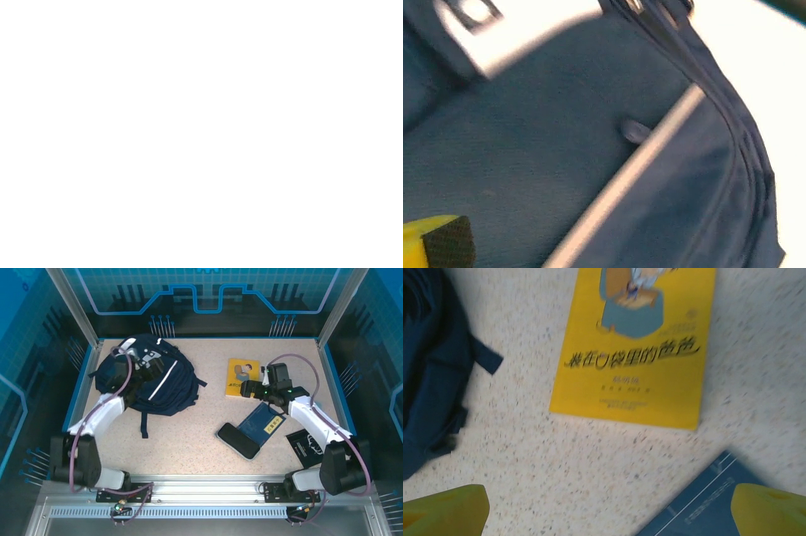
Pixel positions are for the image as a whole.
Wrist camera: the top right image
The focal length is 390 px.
**Question:** find the forward offset of the backpack seen at (584,184) from the fingertips along the gripper's axis
**Answer:** 11.2cm

**Question:** aim check on the backpack seen at (584,184), tolerance 3.7cm
Return a boolean.
**Answer:** False

